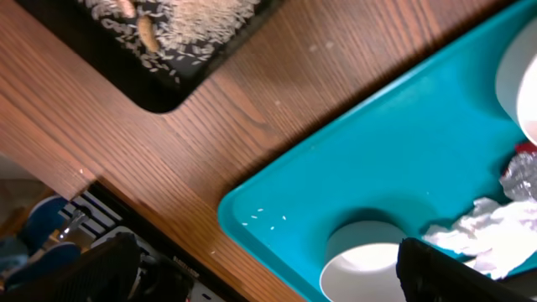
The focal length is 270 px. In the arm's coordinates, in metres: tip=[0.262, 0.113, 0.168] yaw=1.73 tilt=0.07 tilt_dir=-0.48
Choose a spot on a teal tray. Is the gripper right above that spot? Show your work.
Teal tray: pixel (407, 158)
Going straight down, the gripper lands at: (278, 93)
Gap right in the image: about 0.130 m
Gap up in the image: about -0.061 m
Image right, in the arm's axes = (cos(yaw), sin(yaw)) = (cos(1.73), sin(1.73)) = (-0.159, 0.987)
Image up, in the arm's axes = (-sin(yaw), cos(yaw)) = (-0.987, -0.159)
Move = gap right * image right + gap up * image up = 0.130 * (-0.159, 0.987) + (-0.061) * (-0.987, -0.159) = (0.040, 0.138) m
Goal = tip + move = (0.262, 0.113) + (0.040, 0.138) = (0.302, 0.251) m
Length of the move = sqrt(0.040^2 + 0.138^2) = 0.144 m
Lined up (within 0.02 m)? 0.144 >= 0.02, so no
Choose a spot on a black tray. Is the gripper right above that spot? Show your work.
Black tray: pixel (152, 88)
Going straight down, the gripper lands at: (278, 93)
Gap right in the image: about -0.111 m
Gap up in the image: about 0.006 m
Image right, in the arm's axes = (cos(yaw), sin(yaw)) = (cos(1.73), sin(1.73)) = (-0.159, 0.987)
Image up, in the arm's axes = (-sin(yaw), cos(yaw)) = (-0.987, -0.159)
Move = gap right * image right + gap up * image up = -0.111 * (-0.159, 0.987) + 0.006 * (-0.987, -0.159) = (0.012, -0.111) m
Goal = tip + move = (0.262, 0.113) + (0.012, -0.111) = (0.274, 0.002) m
Length of the move = sqrt(0.012^2 + (-0.111)^2) = 0.112 m
Lined up (within 0.02 m)? 0.112 >= 0.02, so no
